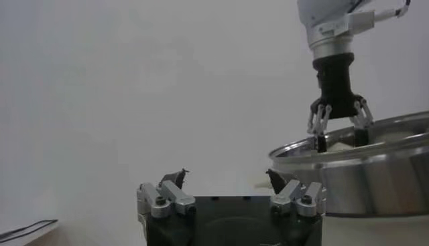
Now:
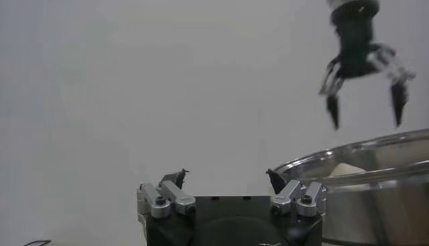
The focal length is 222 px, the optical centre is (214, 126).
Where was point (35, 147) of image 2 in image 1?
[37, 131]
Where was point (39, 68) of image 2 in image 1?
[39, 52]
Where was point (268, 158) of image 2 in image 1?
[266, 142]
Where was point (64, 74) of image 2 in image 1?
[64, 58]
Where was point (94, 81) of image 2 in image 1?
[94, 66]
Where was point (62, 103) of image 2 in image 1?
[63, 87]
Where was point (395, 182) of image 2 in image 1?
[384, 156]
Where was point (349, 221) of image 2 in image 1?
[341, 194]
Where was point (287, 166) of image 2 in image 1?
[284, 148]
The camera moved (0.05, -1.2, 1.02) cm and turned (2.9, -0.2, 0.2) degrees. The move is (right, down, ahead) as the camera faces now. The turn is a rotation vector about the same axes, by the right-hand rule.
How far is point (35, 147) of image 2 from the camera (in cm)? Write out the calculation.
Same point in image 1: (37, 131)
Lens distortion: small
Corrected for the turn = (37, 131) rotated by (-2.9, 0.2, -0.2) degrees = (38, 143)
Disparity in y = 143 - 147 = -4 px, too small to triangulate
Estimated depth ≈ 56.9 cm
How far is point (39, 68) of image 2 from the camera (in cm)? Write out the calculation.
Same point in image 1: (39, 52)
Lens distortion: small
Corrected for the turn = (39, 52) rotated by (-2.9, 0.2, -0.2) degrees = (43, 65)
Disparity in x = 43 - 39 = 4 px, too small to triangulate
Estimated depth ≈ 58.0 cm
